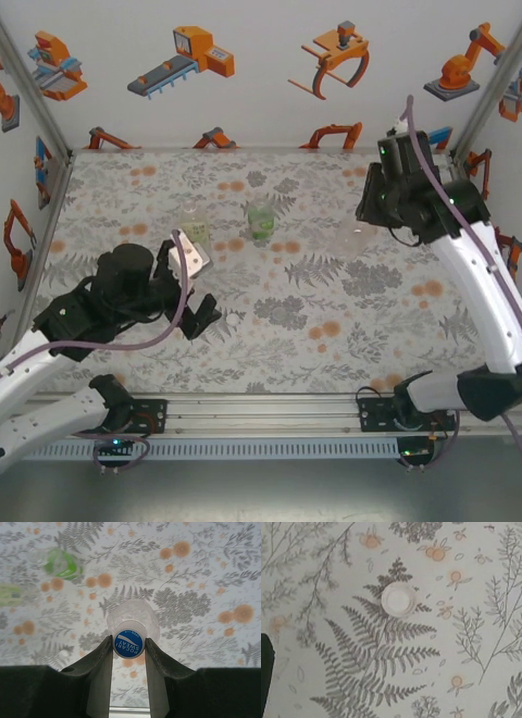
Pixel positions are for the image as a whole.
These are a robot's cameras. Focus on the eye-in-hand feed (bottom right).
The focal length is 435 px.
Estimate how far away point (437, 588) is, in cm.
37.6
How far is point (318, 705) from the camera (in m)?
0.363
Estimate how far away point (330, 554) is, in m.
0.386
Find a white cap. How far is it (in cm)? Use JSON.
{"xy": [399, 599], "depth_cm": 36.9}
